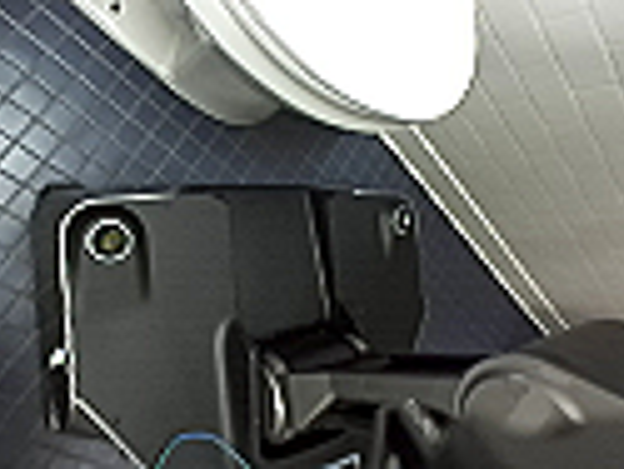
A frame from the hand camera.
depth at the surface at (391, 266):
86.5 centimeters.
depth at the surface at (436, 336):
140.3 centimeters.
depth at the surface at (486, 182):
121.4 centimeters.
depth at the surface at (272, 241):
75.7 centimeters.
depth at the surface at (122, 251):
57.9 centimeters.
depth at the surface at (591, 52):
76.1 centimeters.
